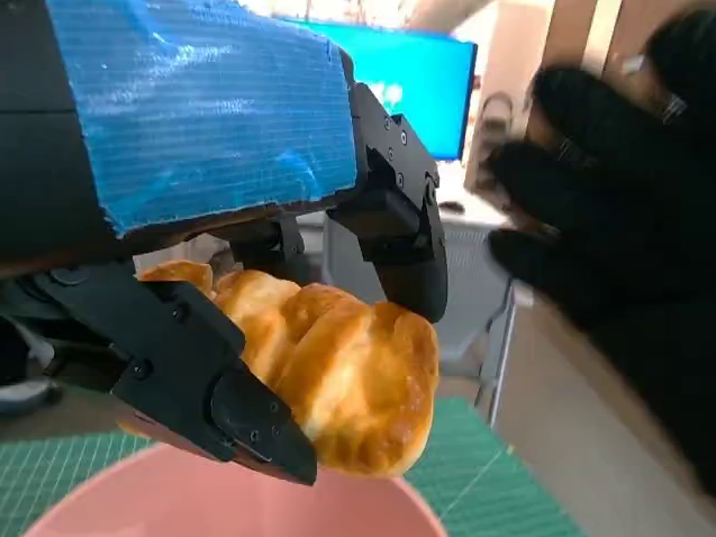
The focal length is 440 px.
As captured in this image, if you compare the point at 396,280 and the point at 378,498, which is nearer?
the point at 396,280

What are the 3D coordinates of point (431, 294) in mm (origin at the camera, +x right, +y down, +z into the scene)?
(23, 8, 139)

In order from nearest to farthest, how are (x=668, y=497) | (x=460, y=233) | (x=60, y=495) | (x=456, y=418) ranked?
(x=60, y=495) < (x=456, y=418) < (x=460, y=233) < (x=668, y=497)

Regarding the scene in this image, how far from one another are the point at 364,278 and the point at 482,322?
0.295 meters

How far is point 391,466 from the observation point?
0.112 m

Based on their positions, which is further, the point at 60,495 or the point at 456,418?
the point at 456,418

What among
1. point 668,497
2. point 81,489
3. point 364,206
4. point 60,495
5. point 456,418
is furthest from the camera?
point 668,497

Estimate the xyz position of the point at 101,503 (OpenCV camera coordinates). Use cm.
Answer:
(-12.1, 11.1, 20.4)

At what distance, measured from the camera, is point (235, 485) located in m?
0.263

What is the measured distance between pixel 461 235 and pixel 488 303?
0.584 ft

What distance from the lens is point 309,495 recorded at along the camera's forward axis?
0.270m

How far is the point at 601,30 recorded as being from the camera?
2312 millimetres

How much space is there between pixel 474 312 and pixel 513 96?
2205 millimetres

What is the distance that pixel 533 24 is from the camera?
2.592 meters

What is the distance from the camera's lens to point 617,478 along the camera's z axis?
4.734 feet

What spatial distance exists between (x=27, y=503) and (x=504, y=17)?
295.6cm

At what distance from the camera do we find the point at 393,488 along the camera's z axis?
0.246 metres

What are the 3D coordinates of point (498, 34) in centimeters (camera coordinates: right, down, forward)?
(82.0, -136.9, 256.8)

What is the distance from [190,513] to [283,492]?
0.179 ft

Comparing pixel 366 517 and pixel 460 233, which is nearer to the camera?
pixel 366 517

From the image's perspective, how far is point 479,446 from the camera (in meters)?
0.429

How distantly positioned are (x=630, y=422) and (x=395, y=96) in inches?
63.08

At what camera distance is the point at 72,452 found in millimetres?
363
